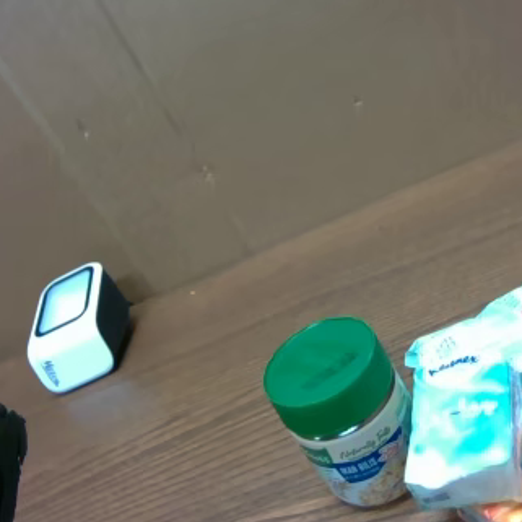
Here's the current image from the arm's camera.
Query: how do i move the hand so it points straight at the smaller tissue pack near (464, 470), left/right and up/down
Use a full sentence.
Result: The lateral and vertical move bringing the gripper in line with the smaller tissue pack near (464, 470) is 0.073 m to the right and 0.113 m down.
Query: The jar near (334, 382) sits on which side of the fingers, left or right? Use a full sentence.
Result: To grasp the jar near (334, 382), the jaws have to slide right.
Query: Moving forward 0.045 m along where it's aimed, does the hand stay short of the smaller tissue pack near (464, 470)?
Result: yep
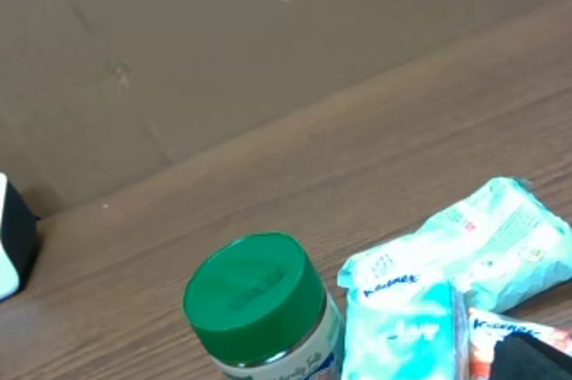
Query: The jar near (260, 308) sits on which side of the fingers, left or right? Use a full sentence.
Result: To grasp the jar near (260, 308), the jaws have to slide right.
Query: Moving forward 0.076 m along where it's aimed, does the hand stay short of the jar near (260, 308)?
Result: yep
